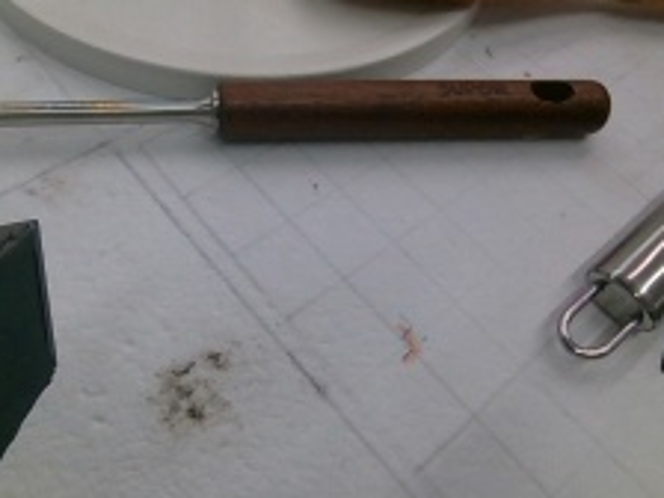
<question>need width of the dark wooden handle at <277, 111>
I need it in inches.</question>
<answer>0.7 in</answer>
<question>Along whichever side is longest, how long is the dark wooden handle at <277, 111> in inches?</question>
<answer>4.9 in</answer>
